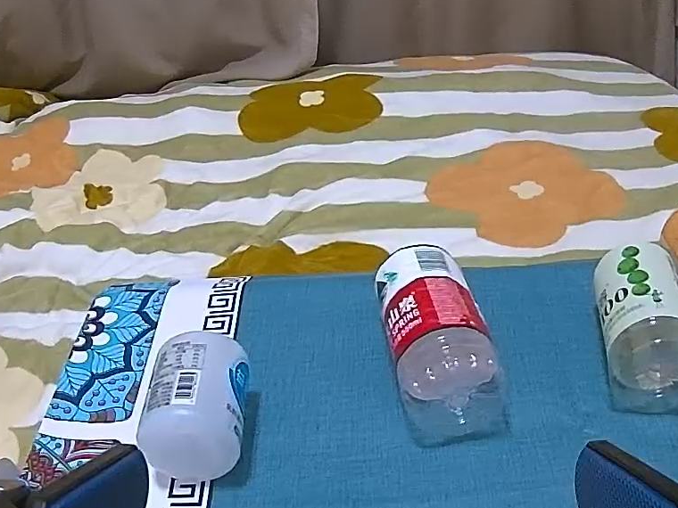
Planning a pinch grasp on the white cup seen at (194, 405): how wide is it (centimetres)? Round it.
6
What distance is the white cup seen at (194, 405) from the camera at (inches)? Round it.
14
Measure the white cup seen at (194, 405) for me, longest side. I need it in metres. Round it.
0.09
